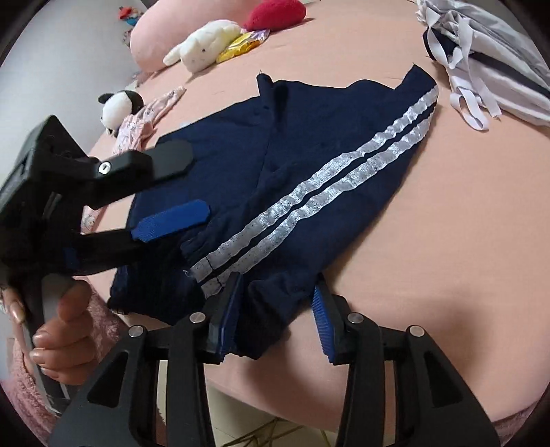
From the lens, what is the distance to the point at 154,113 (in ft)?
1.29

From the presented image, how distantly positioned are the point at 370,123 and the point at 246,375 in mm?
223

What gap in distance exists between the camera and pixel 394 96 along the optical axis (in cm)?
15.8

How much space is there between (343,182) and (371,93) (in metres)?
0.12

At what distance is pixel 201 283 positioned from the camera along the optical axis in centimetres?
14.8

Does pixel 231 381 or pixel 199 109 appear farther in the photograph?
pixel 199 109

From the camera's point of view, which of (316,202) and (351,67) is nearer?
(316,202)

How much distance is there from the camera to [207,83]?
379 mm

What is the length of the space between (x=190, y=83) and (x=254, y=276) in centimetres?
55.6

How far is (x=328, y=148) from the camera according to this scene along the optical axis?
16.2 centimetres

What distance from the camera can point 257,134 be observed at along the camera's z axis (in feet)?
0.68

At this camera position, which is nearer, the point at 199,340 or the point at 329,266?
the point at 199,340

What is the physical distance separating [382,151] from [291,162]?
73mm

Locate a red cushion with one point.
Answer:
(275, 13)

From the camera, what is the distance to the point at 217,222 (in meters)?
0.16

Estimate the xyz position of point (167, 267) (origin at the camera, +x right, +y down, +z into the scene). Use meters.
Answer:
(-0.087, 0.034, 0.156)

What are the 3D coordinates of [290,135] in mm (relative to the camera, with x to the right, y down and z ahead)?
(15, -84, 186)

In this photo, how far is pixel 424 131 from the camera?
13.5cm

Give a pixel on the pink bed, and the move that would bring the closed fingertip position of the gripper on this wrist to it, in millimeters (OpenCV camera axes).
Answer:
[447,206], offset (122, -50, -15)
